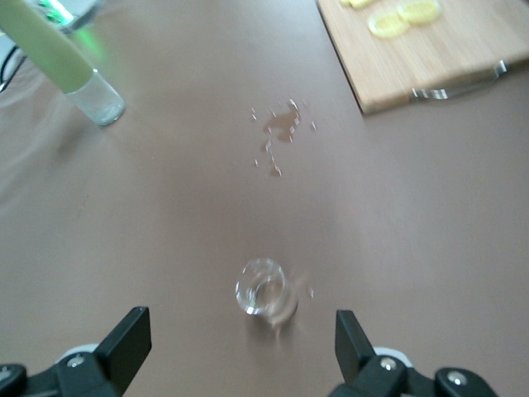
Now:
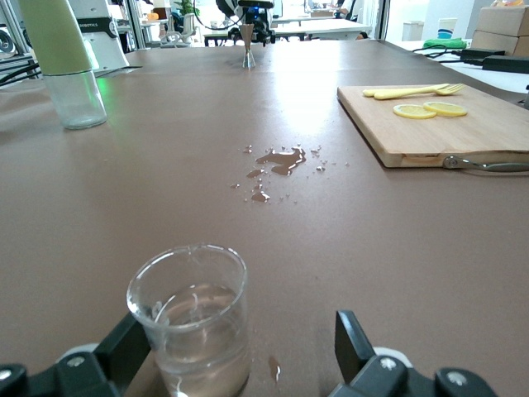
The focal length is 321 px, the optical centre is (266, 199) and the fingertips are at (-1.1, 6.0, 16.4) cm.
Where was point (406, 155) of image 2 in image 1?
[377, 102]
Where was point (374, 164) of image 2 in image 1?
[354, 110]
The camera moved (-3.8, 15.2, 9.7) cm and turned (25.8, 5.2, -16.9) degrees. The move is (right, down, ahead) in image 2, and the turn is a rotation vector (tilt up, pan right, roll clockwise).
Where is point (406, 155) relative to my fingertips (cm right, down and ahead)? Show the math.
Match in image 1: (377, 102)
Lens distortion: small
Corrected for the turn = (377, 102) rotated by (-25.8, -5.2, 16.9) degrees = (346, 279)
Disparity in y = 279 − 155 = 124 px
Pixels from centre = 279 − 199 = 80 px
Depth = (focal length × move down − pixels from centre × move ahead) ÷ disparity = (321 × 15.2 − 80 × 9.7) ÷ 124 = (4879.2 − 776) ÷ 124 = 4103.2 ÷ 124 = 33.1 cm
Right of the camera = (x − centre x) × depth ÷ focal length = (406 − 266) × 33.1 ÷ 321 = 14.4 cm
Down from the camera = (y − centre y) × depth ÷ focal length = (155 − 199) × 33.1 ÷ 321 = -4.5 cm
From the fingertips = (right, down, depth) − fingertips = (14.4, -4.5, 33.1) − (-1.1, 6.0, 16.4) = (15.5, -10.5, 16.7) cm
Would the fingertips close on that exact spot? no
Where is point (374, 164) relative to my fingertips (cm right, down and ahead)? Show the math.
Match in image 1: (354, 110)
Lens distortion: small
Corrected for the turn = (354, 110) rotated by (-25.8, -5.2, 16.9) degrees = (323, 280)
Disparity in y = 280 − 164 = 116 px
Pixels from centre = 280 − 199 = 81 px
Depth = (focal length × move down − pixels from centre × move ahead) ÷ disparity = (321 × 15.2 − 81 × 9.7) ÷ 116 = (4879.2 − 785.7) ÷ 116 = 4093.5 ÷ 116 = 35.3 cm
Right of the camera = (x − centre x) × depth ÷ focal length = (374 − 266) × 35.3 ÷ 321 = 11.9 cm
Down from the camera = (y − centre y) × depth ÷ focal length = (164 − 199) × 35.3 ÷ 321 = -3.8 cm
From the fingertips = (right, down, depth) − fingertips = (11.9, -3.8, 35.3) − (-1.1, 6.0, 16.4) = (13.0, -9.8, 18.9) cm
Would the fingertips close on that exact spot? no
